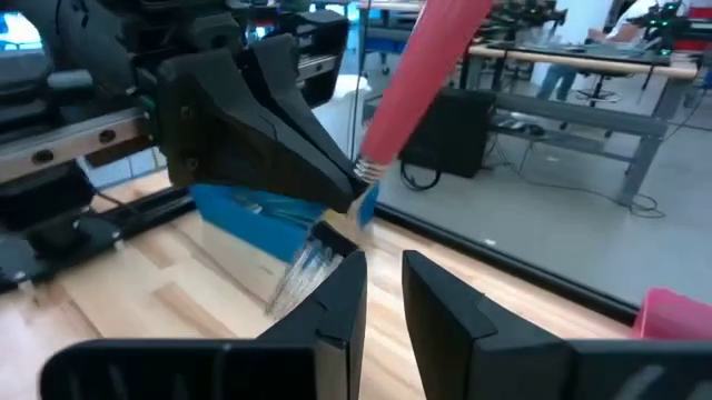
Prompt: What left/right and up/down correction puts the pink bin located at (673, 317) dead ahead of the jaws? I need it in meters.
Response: Right by 0.322 metres; down by 0.188 metres.

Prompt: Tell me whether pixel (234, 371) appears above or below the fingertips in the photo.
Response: Below.

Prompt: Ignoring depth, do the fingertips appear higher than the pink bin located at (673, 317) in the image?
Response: Yes.

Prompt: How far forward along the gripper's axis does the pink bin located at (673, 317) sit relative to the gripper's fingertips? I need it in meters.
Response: Approx. 0.212 metres.

